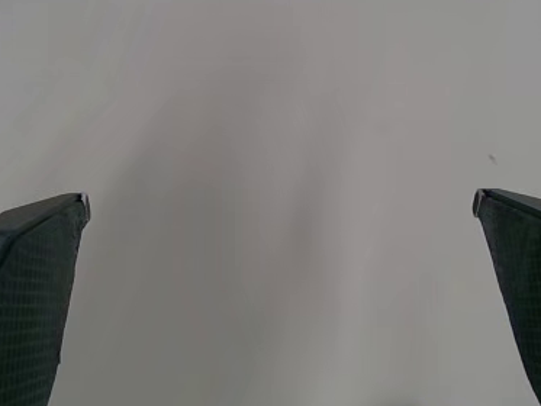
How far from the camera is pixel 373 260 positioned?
0.799 feet

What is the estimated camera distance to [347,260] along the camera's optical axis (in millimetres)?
241

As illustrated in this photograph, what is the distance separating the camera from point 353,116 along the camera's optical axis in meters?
0.323

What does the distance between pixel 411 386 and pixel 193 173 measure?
129mm

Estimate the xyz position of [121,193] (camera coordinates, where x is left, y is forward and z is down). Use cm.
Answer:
(6.4, 24.3, -0.4)

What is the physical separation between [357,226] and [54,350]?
18.5 centimetres

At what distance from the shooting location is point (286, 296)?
222 millimetres

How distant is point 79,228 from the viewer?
101mm

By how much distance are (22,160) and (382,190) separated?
0.548 ft

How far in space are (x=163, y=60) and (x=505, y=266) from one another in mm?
272

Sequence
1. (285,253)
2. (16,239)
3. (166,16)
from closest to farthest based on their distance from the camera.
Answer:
(16,239)
(285,253)
(166,16)

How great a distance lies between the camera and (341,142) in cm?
30.3

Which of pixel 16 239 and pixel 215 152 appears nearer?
pixel 16 239

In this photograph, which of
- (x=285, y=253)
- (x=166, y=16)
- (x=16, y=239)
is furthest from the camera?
(x=166, y=16)

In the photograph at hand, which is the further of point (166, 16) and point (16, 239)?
point (166, 16)

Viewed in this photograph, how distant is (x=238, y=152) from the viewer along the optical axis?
282 mm

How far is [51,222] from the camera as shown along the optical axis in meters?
0.086

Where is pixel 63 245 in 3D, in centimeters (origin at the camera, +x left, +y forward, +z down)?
(3.3, 9.2, 0.7)

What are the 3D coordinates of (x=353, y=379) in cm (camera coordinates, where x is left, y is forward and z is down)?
(-2.8, 20.1, 6.0)

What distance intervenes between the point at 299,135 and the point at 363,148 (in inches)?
1.35

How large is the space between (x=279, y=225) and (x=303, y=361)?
6.5 centimetres

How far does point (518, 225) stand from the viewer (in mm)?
91
